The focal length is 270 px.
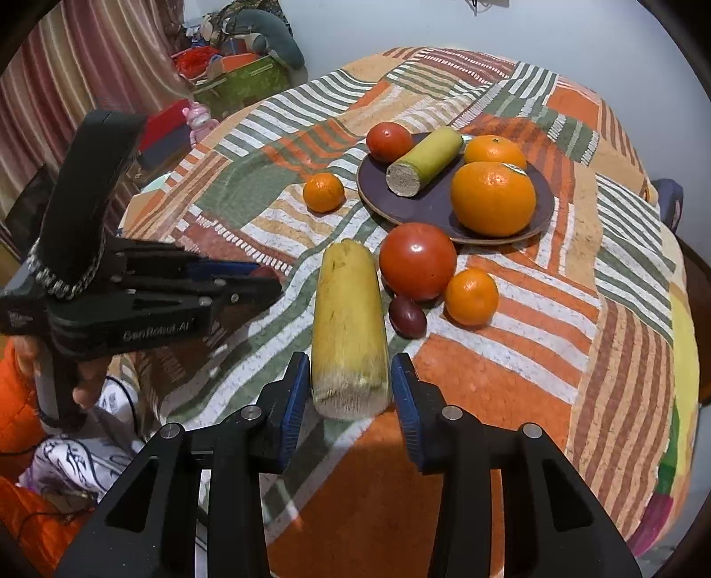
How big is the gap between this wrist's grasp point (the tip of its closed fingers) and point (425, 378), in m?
0.044

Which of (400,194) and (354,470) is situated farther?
(400,194)

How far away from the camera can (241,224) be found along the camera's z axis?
0.242 m

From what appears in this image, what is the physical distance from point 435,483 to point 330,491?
48 millimetres

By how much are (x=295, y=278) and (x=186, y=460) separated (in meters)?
0.146

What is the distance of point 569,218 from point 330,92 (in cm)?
42.2

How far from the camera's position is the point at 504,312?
0.157m

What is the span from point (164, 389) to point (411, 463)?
153 mm

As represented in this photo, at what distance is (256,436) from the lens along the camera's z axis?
6.9 centimetres

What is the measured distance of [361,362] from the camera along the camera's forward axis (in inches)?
4.02

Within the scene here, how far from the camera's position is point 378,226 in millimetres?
221

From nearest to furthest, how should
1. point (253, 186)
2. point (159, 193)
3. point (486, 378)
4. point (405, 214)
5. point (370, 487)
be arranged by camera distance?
point (370, 487)
point (486, 378)
point (405, 214)
point (253, 186)
point (159, 193)

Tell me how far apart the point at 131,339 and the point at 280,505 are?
3.90 inches

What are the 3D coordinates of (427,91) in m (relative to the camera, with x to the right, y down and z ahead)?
(0.145, -0.367, 0.381)

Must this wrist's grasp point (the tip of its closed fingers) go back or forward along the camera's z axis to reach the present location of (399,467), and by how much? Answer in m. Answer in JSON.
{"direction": "back", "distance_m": 0.024}

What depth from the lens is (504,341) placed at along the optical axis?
146mm

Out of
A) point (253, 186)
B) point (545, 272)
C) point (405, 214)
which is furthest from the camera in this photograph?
point (253, 186)

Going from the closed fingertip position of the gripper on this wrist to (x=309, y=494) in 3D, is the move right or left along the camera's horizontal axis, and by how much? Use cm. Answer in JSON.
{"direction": "left", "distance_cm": 1.8}

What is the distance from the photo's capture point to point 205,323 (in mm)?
115

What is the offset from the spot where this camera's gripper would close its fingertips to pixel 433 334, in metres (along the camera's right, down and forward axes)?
(0.051, -0.013, 0.029)

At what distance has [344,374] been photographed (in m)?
0.100

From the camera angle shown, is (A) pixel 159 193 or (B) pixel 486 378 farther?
(A) pixel 159 193

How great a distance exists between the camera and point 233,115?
0.363m

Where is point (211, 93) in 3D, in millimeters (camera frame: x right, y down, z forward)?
(-752, -1116, 1077)

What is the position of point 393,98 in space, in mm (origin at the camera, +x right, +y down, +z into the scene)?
(81, -341, 383)

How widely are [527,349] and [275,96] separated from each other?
0.484 metres

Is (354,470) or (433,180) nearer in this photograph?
(354,470)
